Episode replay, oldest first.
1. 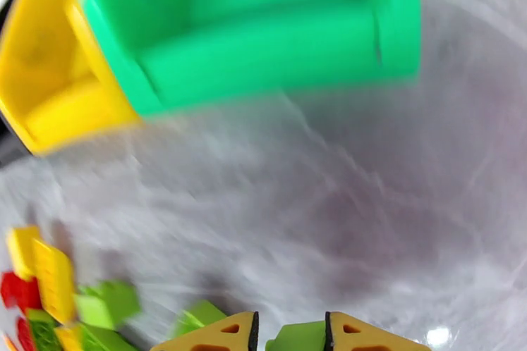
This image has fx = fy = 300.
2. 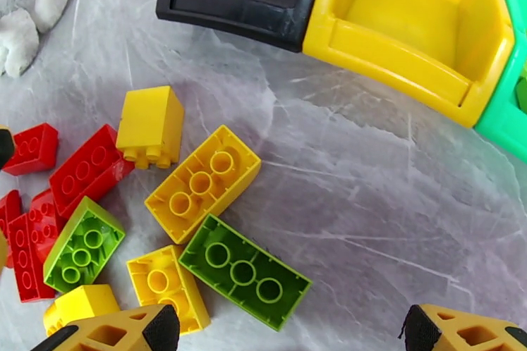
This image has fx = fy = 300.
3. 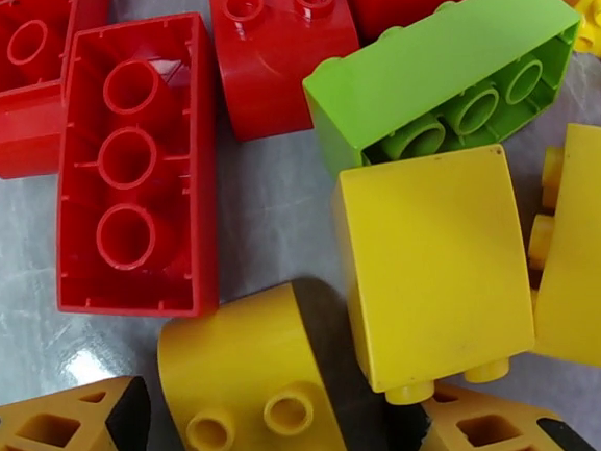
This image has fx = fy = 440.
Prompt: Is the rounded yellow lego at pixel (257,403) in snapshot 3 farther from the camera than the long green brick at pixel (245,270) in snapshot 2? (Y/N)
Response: N

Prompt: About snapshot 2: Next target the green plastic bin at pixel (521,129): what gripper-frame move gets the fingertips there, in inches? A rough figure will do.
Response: Right 6 inches, up 2 inches and forward 3 inches

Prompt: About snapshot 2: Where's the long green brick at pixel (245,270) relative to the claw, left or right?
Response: Left

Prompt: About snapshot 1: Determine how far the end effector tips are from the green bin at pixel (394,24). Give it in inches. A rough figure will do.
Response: Roughly 4 inches

